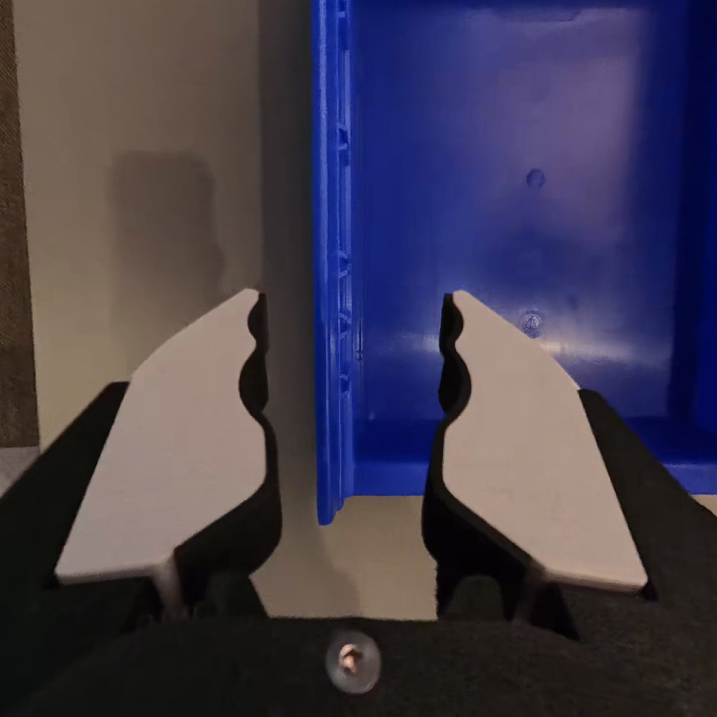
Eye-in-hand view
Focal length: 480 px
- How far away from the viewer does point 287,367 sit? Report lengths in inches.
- 10.3 in
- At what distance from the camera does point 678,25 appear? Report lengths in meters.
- 0.232 m
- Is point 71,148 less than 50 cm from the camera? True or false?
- true
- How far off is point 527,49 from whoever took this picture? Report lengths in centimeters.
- 23.5 cm
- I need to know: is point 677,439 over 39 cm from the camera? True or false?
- false
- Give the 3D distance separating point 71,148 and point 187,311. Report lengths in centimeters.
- 10.2 cm
